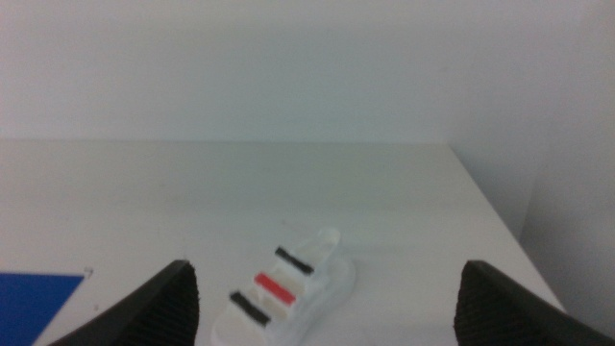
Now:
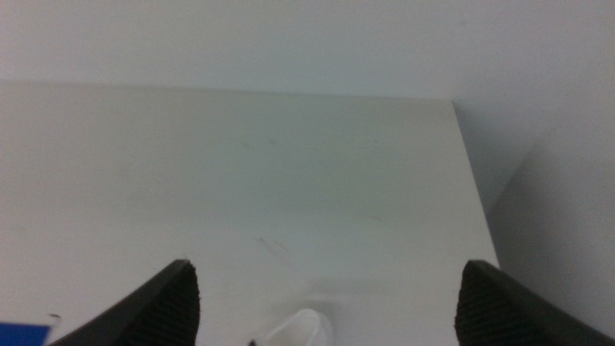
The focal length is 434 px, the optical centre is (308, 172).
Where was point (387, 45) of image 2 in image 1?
[386, 92]
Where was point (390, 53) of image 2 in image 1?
[389, 99]
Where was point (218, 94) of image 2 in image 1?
[246, 143]
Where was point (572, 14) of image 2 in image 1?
[532, 58]
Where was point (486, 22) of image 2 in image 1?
[464, 68]
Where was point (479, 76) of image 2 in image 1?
[467, 119]
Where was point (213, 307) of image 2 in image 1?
[239, 263]
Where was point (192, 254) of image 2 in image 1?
[220, 231]
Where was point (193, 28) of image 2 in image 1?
[229, 82]
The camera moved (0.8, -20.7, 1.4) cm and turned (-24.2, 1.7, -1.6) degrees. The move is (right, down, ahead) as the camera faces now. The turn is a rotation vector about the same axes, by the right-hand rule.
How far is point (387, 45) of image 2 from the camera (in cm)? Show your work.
Same point in image 1: (386, 92)
Lens distortion: small
Corrected for the turn = (386, 92) rotated by (24.2, -1.7, 1.6) degrees = (392, -124)
Disparity in y = -124 − 45 = -169 px
Pixels from centre = -124 − 172 = -296 px
Depth = (focal length × move down − pixels from centre × move ahead) / disparity = (434 × (-20.7) − (-296) × 1.4) / (-169) = (-8983.8 − (-414.4)) / (-169) = -8569.4 / (-169) = 50.7 cm
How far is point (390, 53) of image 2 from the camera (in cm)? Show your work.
Same point in image 1: (389, 99)
Lens distortion: small
Corrected for the turn = (389, 99) rotated by (24.2, -1.7, 1.6) degrees = (394, -114)
Disparity in y = -114 − 53 = -167 px
Pixels from centre = -114 − 172 = -286 px
Depth = (focal length × move down − pixels from centre × move ahead) / disparity = (434 × (-20.7) − (-286) × 1.4) / (-167) = (-8983.8 − (-400.4)) / (-167) = -8583.4 / (-167) = 51.4 cm
